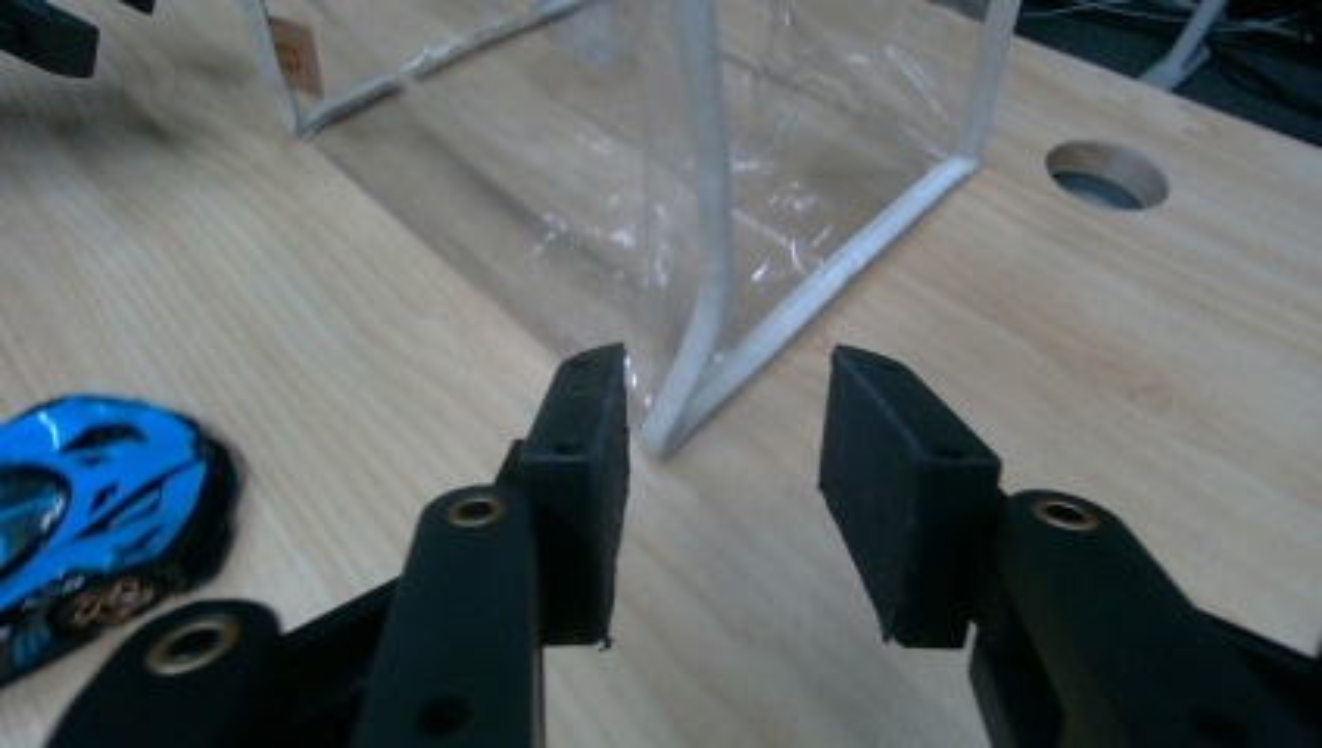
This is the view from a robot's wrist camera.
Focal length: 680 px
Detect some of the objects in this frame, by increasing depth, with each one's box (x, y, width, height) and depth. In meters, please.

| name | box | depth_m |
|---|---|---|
| blue toy car | [0, 396, 237, 287] | 0.178 |
| clear plastic box | [240, 0, 776, 455] | 0.337 |

